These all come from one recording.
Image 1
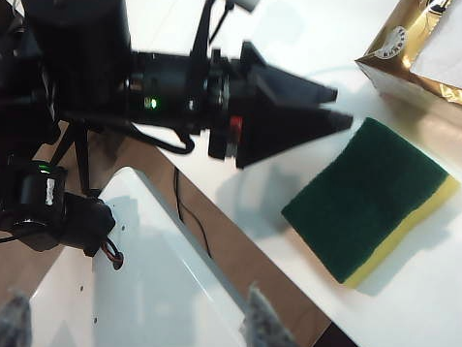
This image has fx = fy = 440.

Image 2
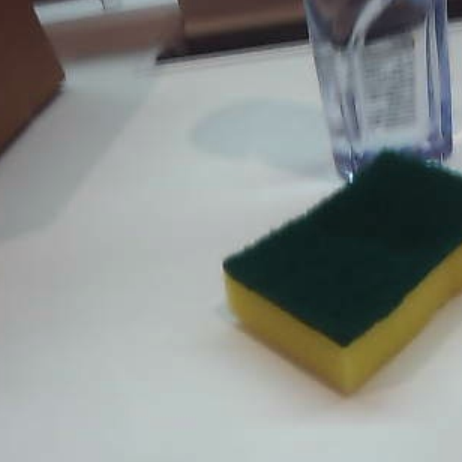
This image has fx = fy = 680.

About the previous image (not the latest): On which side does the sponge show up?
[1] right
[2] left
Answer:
[1] right
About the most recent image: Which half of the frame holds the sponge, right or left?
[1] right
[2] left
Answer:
[1] right
